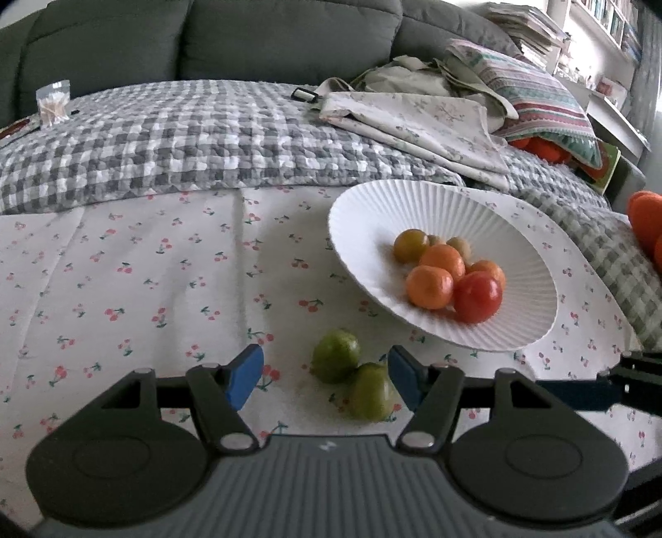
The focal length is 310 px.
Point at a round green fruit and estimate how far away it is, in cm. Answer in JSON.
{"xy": [335, 361], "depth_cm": 17.4}
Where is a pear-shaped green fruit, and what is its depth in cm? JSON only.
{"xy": [370, 396], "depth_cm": 16.1}
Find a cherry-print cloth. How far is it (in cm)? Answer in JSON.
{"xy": [123, 269], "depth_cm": 22.1}
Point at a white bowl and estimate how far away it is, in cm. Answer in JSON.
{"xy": [450, 206], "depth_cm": 31.2}
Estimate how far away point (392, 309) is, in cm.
17.9
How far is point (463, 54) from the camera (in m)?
0.54
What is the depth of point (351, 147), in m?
0.36
